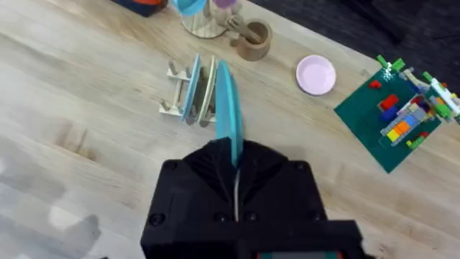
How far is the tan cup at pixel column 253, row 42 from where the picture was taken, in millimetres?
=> I'd estimate 479 mm.
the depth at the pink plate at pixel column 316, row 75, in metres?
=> 0.512 m.
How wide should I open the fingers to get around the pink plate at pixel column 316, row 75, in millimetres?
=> roughly 77 mm
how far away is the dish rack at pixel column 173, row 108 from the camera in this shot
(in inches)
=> Its depth is about 18.6 in.
